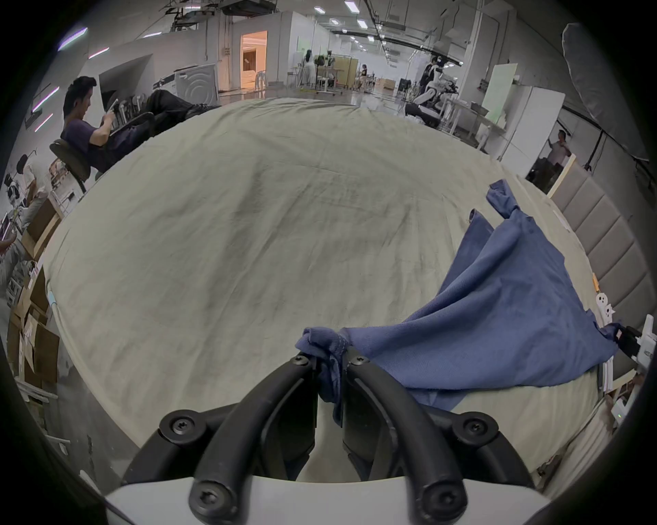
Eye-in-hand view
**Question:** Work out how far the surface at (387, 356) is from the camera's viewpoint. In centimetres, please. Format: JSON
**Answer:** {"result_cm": 12.8}

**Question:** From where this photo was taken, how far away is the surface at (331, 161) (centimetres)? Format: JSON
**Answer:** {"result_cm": 30.2}

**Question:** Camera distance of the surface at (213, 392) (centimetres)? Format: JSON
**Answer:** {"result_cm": 10.6}

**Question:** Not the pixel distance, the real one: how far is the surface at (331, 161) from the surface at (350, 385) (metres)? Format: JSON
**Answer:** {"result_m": 0.321}

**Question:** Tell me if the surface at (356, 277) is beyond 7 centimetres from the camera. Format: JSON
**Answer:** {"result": true}

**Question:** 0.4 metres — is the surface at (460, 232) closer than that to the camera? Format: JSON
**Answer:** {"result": true}

